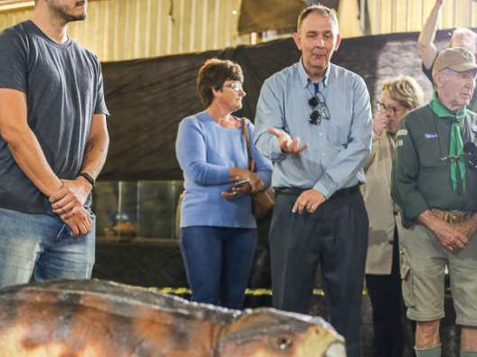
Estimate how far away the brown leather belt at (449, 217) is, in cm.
396.5
